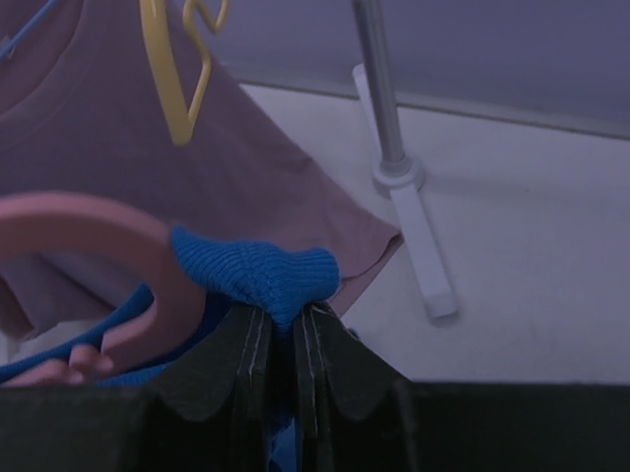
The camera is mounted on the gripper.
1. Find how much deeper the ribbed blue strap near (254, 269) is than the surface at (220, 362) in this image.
3.3 centimetres
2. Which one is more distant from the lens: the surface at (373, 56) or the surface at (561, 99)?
the surface at (561, 99)
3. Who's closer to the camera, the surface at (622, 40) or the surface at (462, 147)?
the surface at (622, 40)
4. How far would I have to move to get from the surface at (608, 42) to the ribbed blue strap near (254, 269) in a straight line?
57.2 centimetres
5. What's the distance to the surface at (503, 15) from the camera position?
56.9 centimetres
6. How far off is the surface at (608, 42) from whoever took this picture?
54.9 centimetres
